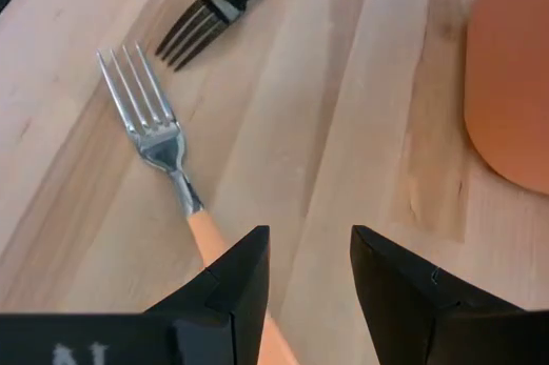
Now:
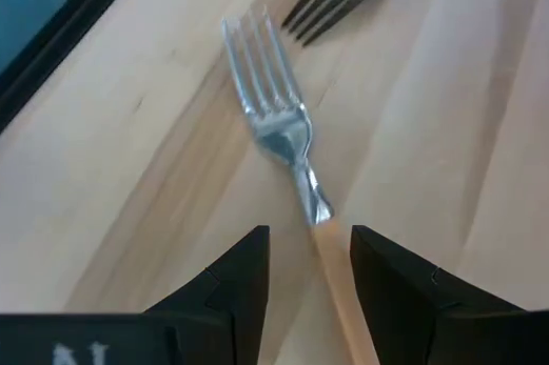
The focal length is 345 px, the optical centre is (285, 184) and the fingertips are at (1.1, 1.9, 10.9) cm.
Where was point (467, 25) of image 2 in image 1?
[306, 49]
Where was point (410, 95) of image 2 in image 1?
[263, 108]
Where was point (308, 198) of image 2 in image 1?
[185, 197]
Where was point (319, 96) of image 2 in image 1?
[191, 112]
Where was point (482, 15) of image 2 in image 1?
[317, 40]
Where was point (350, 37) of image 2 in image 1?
[214, 61]
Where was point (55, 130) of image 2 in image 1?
out of view
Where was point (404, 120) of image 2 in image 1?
[258, 129]
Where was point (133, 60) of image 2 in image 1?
[16, 85]
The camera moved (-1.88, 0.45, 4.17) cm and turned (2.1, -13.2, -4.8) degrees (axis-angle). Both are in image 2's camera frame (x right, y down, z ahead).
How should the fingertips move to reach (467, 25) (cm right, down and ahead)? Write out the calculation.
In image 1: (306, 49)
Lens distortion: small
With the camera's turn undone = (306, 49) rotated by (-2.1, 13.2, 4.8) degrees = (399, 63)
Disparity in x = 399 - 467 = -68 px
Pixels from centre = 399 - 285 = 114 px
Depth = (focal length · move right - pixels from centre · move ahead) / disparity = (345 · (-1.88) - 114 · 4.17) / (-68) = (-648.6 - 475.38) / (-68) = -1123.98 / (-68) = 16.5 cm
Right of the camera = (x - centre x) · depth / focal length = (467 - 285) · 16.5 / 345 = 8.7 cm
Down from the camera = (y - centre y) · depth / focal length = (25 - 184) · 16.5 / 345 = -7.6 cm
Offset = (right, down, depth) - fingertips = (8.7, -7.6, 16.5) - (1.1, 1.9, 10.9) = (7.6, -9.5, 5.6) cm
Would closing now pinch that exact spot? no
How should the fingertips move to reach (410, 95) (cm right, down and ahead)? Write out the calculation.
In image 1: (263, 108)
Lens distortion: small
With the camera's turn undone = (263, 108) rotated by (-2.1, 13.2, 4.8) degrees = (349, 122)
Disparity in x = 349 - 410 = -61 px
Pixels from centre = 349 - 285 = 64 px
Depth = (focal length · move right - pixels from centre · move ahead) / disparity = (345 · (-1.88) - 64 · 4.17) / (-61) = (-648.6 - 266.88) / (-61) = -915.48 / (-61) = 15.0 cm
Right of the camera = (x - centre x) · depth / focal length = (410 - 285) · 15.0 / 345 = 5.4 cm
Down from the camera = (y - centre y) · depth / focal length = (95 - 184) · 15.0 / 345 = -3.9 cm
Offset = (right, down, depth) - fingertips = (5.4, -3.9, 15.0) - (1.1, 1.9, 10.9) = (4.3, -5.8, 4.1) cm
Would closing now pinch that exact spot? no
